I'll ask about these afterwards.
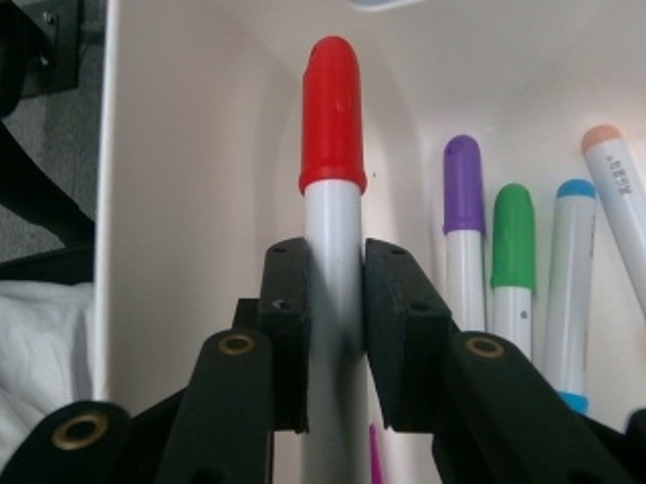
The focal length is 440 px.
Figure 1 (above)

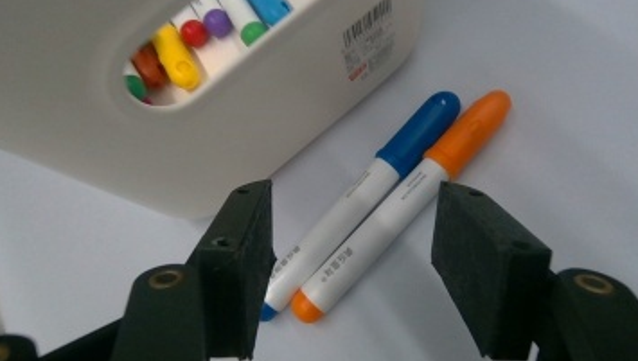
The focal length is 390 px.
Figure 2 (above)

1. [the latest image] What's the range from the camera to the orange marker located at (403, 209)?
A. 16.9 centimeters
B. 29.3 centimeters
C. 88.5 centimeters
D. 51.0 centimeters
A
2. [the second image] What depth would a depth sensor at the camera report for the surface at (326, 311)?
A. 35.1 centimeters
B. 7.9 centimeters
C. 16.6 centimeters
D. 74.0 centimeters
C
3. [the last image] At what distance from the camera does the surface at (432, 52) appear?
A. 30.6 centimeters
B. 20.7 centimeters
B
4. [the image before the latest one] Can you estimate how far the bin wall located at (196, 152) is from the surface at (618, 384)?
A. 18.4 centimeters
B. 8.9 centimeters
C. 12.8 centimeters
A
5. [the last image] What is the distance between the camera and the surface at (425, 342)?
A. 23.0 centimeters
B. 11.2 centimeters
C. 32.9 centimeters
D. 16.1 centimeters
D
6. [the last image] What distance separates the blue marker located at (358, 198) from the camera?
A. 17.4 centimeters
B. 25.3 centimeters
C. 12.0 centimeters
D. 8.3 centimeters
A
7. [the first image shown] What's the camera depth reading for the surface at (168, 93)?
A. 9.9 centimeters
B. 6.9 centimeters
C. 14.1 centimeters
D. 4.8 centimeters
A
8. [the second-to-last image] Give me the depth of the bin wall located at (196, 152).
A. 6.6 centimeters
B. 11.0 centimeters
B
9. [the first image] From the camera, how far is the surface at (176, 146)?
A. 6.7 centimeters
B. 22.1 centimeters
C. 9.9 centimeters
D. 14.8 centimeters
C
